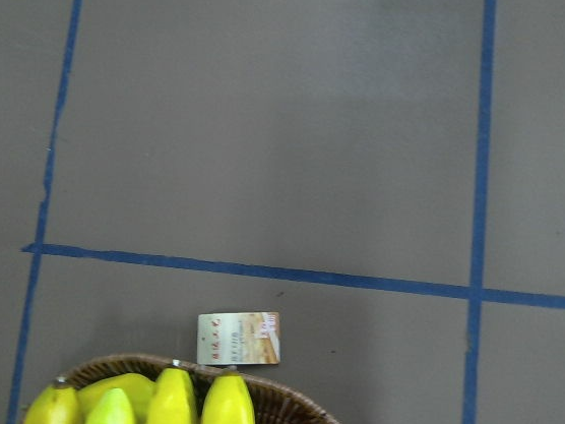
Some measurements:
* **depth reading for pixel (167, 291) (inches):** 16.7
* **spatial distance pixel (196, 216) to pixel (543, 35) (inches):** 13.2
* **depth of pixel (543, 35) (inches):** 15.4
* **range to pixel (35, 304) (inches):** 17.6
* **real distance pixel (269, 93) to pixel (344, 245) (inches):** 6.1
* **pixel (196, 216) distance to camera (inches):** 16.9
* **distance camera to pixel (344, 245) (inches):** 15.8
